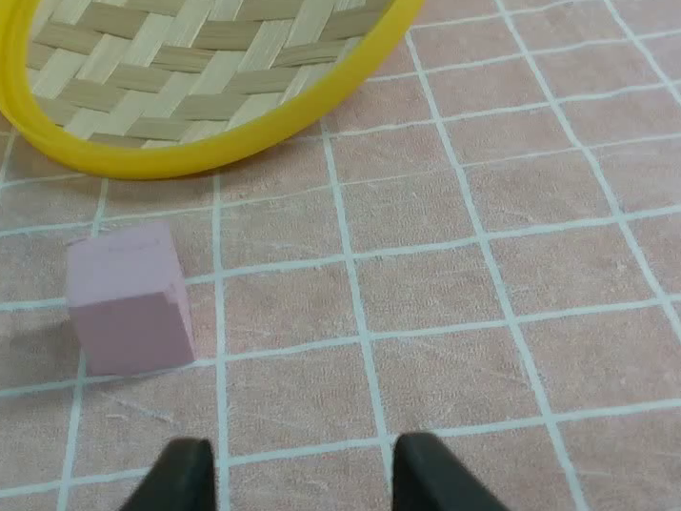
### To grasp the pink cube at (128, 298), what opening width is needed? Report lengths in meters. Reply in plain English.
To grasp the pink cube at (128, 298), the gripper must open about 0.037 m.

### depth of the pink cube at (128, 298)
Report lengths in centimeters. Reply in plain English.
In this image, the depth of the pink cube at (128, 298) is roughly 26.4 cm.

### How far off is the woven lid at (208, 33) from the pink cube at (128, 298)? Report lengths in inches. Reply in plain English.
In the real scene, the pink cube at (128, 298) and the woven lid at (208, 33) are separated by 7.6 in, point to point.

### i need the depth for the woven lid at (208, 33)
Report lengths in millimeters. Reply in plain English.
Looking through the camera, the woven lid at (208, 33) is about 412 mm away.

